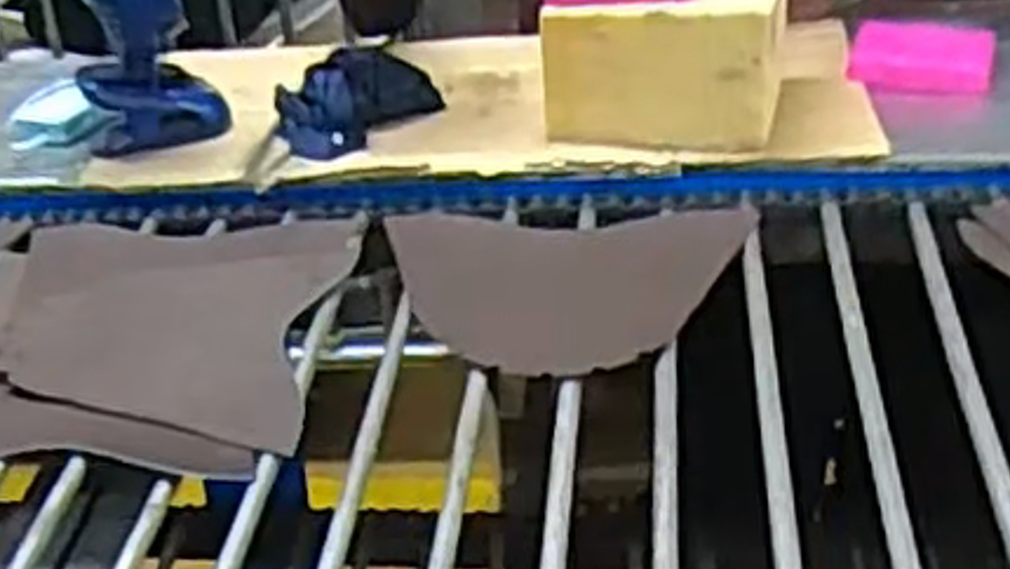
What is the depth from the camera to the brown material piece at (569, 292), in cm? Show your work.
Opposite edges: (384, 228), (755, 224)
Actual size across the view ≈ 25.5 cm
Size in pixels = √((755 - 384)² + (228 - 224)²) = 371 px
Focal length ≈ 1510 px
Distance from the camera = focal length · actual size / size in pixels = 1510 · 25.5 / 371 = 103.8 cm
